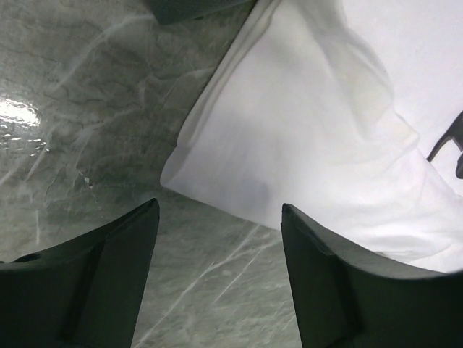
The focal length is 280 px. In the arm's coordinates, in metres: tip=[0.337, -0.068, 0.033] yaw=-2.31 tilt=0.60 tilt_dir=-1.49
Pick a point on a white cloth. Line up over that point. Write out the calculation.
White cloth: at (294, 123)
Spot straight below the gripper: (204, 189)
Error right in the picture ≈ 0.059 m
Error up in the picture ≈ 0.035 m
Picture right, in the arm's axes = (cos(yaw), sin(yaw)) = (cos(-2.31), sin(-2.31)) = (-0.674, -0.739)
Picture up, in the arm's axes = (-sin(yaw), cos(yaw)) = (0.739, -0.674)
Move = error right × picture right + error up × picture up = 0.059 × (-0.674, -0.739) + 0.035 × (0.739, -0.674) = (-0.014, -0.067) m
Target = tip + move = (0.337, -0.068) + (-0.014, -0.067) = (0.323, -0.135) m
Length of the move = √((-0.014)² + (-0.067)²) = 0.068 m
Lined up before the move (within 0.02 m)? 0.068 ≥ 0.02, so no
